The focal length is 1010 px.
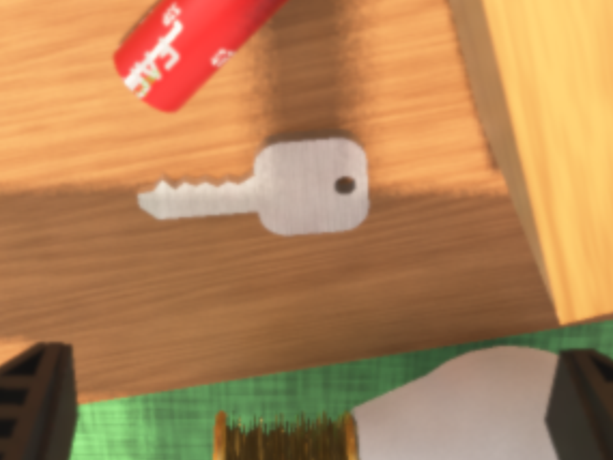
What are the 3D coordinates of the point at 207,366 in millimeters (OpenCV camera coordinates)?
(-21, 28, 210)

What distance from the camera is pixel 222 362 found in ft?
0.686

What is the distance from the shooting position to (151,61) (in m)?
0.153

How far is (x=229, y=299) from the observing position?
199 mm

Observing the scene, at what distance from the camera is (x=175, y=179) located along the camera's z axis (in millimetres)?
182

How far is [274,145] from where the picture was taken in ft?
0.573

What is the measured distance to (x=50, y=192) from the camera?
0.599 feet

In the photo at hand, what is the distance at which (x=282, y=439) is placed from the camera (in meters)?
0.186

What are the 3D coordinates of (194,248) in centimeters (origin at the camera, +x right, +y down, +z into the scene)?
(-2.1, 0.3, 19.2)

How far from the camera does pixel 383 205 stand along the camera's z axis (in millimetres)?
188
